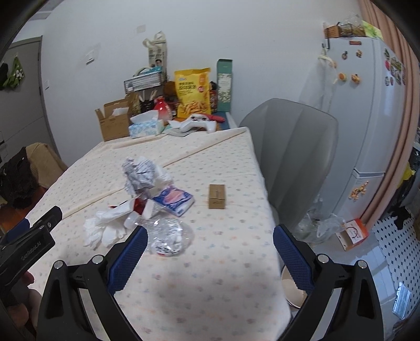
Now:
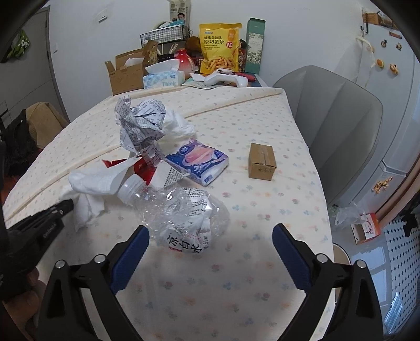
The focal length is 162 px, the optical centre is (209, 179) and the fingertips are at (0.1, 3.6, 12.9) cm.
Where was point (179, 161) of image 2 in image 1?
[161, 201]
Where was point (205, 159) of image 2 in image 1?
[177, 199]
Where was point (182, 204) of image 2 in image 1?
[163, 228]
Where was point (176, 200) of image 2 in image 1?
[160, 225]
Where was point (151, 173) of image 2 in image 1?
[143, 209]
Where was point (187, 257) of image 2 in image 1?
[168, 259]
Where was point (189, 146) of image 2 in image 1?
[167, 190]
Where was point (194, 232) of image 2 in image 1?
[171, 243]
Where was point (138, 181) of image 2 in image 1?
[136, 215]
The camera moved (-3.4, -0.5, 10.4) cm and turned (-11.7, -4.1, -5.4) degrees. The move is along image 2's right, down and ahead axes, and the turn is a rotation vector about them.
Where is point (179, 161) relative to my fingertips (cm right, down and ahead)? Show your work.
Match in image 1: (161, 201)
Lens distortion: small
Corrected for the turn = (161, 201) rotated by (11.7, 4.1, 5.4) degrees = (173, 164)
Disparity in x = 173 - 179 = -6 px, too small to triangulate
Depth by eye ~ 20.4 cm
Right of the camera ~ -3.9 cm
Down from the camera ~ -2.4 cm
From the fingertips = (right, down, depth) - fingertips = (-3.9, -2.4, 20.4) - (0.1, 3.6, 12.9) = (-4.0, -6.0, 7.5) cm
Would closing now pinch that exact spot? no
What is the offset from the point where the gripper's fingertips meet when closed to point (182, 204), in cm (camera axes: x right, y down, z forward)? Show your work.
Match in image 1: (163, 228)
Lens distortion: too large to triangulate
Depth by eye ~ 15.7 cm
Right of the camera = (x - centre x) * depth / focal length = (182 - 209) * 15.7 / 162 = -2.6 cm
Down from the camera = (y - centre y) * depth / focal length = (204 - 179) * 15.7 / 162 = 2.4 cm
From the fingertips = (right, down, depth) - fingertips = (-2.6, 2.4, 15.7) - (0.1, 3.6, 12.9) = (-2.7, -1.2, 2.8) cm
Would closing now pinch that exact spot? no
